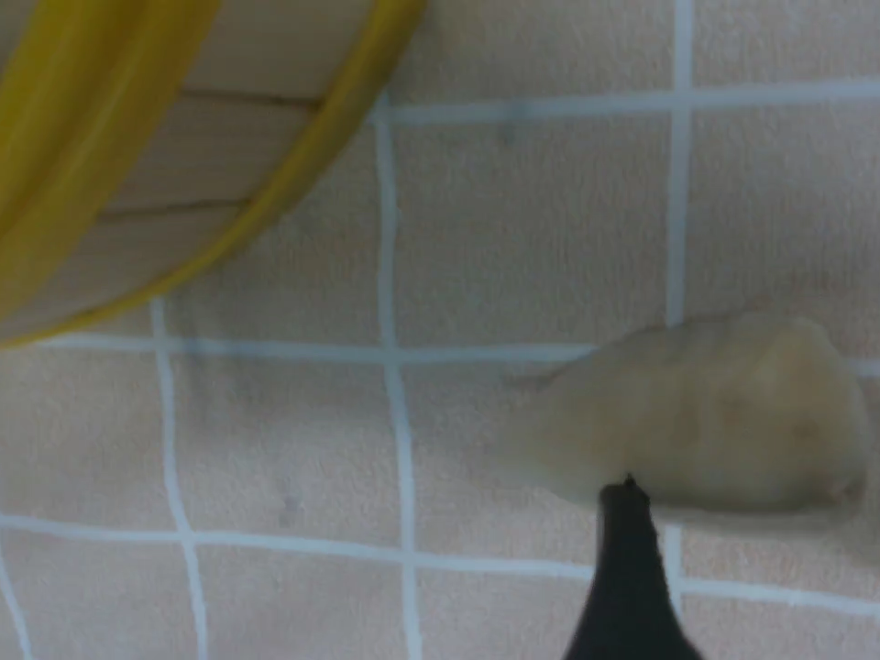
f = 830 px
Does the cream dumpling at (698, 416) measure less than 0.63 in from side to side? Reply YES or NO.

NO

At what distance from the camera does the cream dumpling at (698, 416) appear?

about 5.2 in

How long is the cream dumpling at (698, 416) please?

about 2.2 in

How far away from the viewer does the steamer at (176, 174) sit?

about 4.2 in

